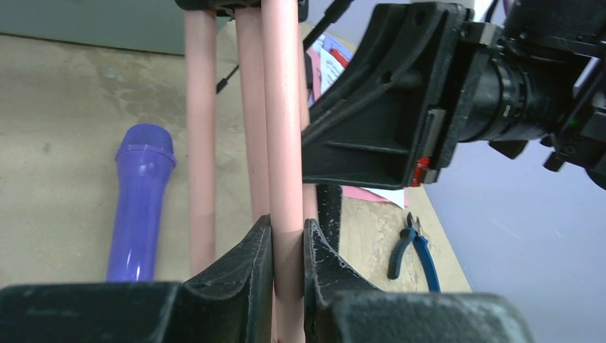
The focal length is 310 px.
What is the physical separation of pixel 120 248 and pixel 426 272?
468 mm

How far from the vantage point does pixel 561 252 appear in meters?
0.551

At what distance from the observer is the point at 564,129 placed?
0.641 ft

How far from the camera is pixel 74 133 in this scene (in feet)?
0.905

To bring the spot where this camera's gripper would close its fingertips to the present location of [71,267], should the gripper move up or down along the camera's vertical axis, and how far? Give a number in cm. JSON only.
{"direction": "down", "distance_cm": 4.8}

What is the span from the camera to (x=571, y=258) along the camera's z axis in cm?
54.0

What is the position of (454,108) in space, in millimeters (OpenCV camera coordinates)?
(82, -36, 171)

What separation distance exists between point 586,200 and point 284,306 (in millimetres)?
635

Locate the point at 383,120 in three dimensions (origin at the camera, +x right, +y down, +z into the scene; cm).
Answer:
(4.5, -3.1, 18.2)

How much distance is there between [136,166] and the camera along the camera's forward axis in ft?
0.847

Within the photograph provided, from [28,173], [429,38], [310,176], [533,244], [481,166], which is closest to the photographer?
[429,38]

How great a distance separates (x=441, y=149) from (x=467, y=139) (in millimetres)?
41

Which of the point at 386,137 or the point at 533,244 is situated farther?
the point at 533,244

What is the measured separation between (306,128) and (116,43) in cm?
28.1

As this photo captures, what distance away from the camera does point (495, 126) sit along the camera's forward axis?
19.8cm

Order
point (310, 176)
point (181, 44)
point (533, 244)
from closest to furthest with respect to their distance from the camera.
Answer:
point (310, 176), point (181, 44), point (533, 244)

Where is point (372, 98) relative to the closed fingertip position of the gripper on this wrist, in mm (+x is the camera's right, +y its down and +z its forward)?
(43, -65, 19)

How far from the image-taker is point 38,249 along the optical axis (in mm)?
226

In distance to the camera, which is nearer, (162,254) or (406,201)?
(162,254)

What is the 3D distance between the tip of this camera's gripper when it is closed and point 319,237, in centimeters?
3.7

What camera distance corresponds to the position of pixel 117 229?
0.785ft

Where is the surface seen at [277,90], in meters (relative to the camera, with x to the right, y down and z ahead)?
(-0.011, -0.031, 0.115)

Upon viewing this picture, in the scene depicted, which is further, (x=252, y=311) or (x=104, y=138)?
(x=104, y=138)

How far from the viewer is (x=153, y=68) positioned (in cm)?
36.1

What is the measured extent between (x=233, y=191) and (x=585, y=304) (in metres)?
0.627

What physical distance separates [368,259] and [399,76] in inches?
13.53

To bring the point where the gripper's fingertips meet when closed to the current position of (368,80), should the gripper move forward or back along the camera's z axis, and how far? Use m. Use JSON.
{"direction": "forward", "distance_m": 0.023}
